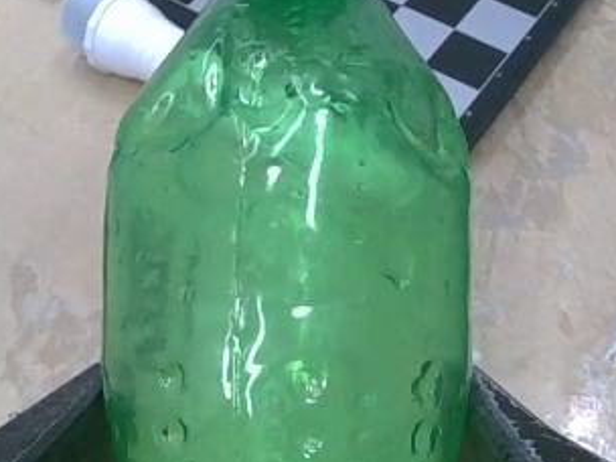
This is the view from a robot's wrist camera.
Find the real distance, not the image one, between the point at (574, 331) and the point at (302, 250). (in centimetres)
29.5 cm

What's the camera depth reading for the point at (574, 331)? (in centimetres)
36.8 cm

Is it the case that the point at (363, 418) lies farther from the camera than the point at (191, 51)? True or false?
false

Please estimate how far the point at (191, 51) lies from the point at (67, 5). (in centimetres)
35.9 cm

